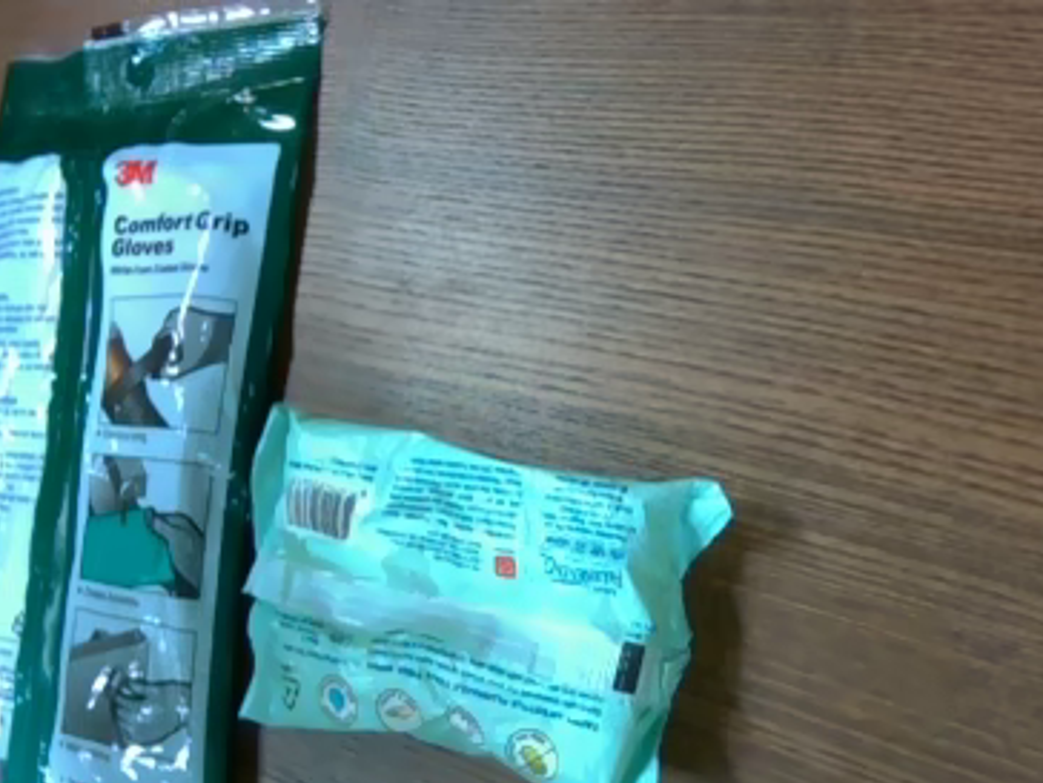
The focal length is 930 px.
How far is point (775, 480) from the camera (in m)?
0.214
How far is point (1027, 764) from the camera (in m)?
0.191
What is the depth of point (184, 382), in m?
0.265
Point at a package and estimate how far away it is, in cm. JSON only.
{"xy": [468, 620], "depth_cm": 21.2}
